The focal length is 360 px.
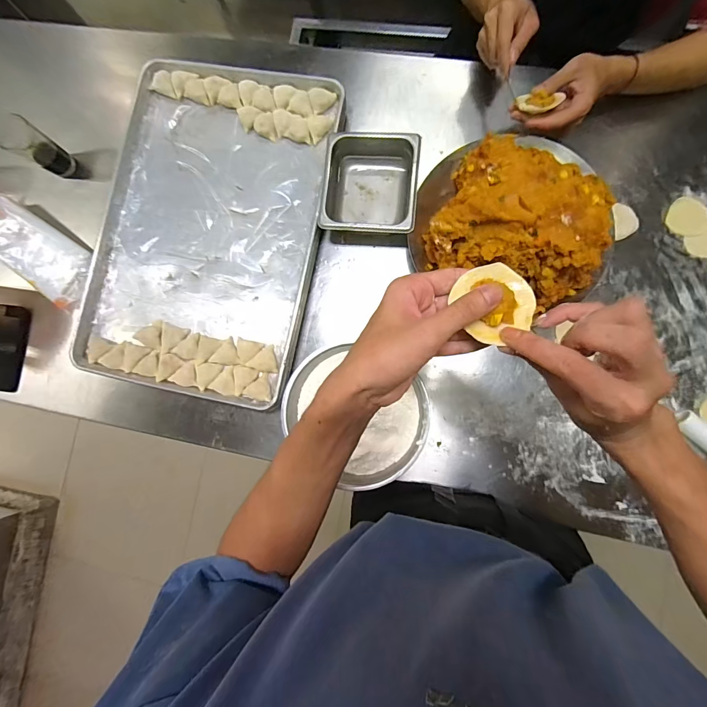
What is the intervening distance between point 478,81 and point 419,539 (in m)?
0.862

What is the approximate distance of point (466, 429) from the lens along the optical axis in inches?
24.63

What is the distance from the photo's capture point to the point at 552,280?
0.521 metres

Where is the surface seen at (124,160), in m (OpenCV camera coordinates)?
(-0.454, -0.383, 0.717)

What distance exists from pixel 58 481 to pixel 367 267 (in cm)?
195.6

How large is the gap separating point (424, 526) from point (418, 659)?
0.543 feet

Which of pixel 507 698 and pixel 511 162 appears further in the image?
pixel 511 162

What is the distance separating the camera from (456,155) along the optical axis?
2.042 feet

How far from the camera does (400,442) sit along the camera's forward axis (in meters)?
0.576

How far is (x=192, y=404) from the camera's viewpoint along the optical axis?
2.258 feet

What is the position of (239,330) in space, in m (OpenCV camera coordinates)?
(-0.213, -0.044, 0.675)

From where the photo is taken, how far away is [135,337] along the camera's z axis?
2.243ft

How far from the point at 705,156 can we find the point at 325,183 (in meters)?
0.683

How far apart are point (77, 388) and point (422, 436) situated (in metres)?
0.700

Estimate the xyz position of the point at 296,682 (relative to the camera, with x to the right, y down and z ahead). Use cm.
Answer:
(-3.3, 19.0, 20.8)

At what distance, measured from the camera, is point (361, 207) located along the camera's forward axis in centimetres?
67.3

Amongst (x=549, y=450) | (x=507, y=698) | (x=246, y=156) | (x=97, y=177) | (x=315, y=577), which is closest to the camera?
(x=507, y=698)

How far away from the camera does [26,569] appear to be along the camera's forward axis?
5.524 feet

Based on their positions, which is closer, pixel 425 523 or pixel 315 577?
pixel 315 577

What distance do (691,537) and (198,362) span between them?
2.210ft

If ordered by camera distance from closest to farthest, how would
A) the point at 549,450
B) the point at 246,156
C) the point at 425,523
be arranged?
the point at 425,523 < the point at 549,450 < the point at 246,156

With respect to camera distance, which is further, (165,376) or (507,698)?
(165,376)

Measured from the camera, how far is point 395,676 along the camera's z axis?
0.661 feet
